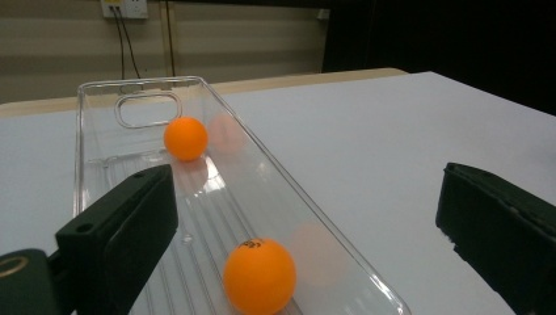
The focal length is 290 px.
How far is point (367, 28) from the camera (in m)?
1.393
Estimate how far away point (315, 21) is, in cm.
174.3
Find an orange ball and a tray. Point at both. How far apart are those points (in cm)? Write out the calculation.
Orange ball: at (260, 268), depth ≈ 14.4 cm
Tray: at (241, 200), depth ≈ 24.3 cm
Gap across the image ≈ 3.0 cm
Depth gap = 24.3 - 14.4 = 9.9 cm
Straight-line distance = √(gap across the image² + depth gap²) = √(3.0² + 9.9²) = 10.3 cm
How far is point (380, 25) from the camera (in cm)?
136.7
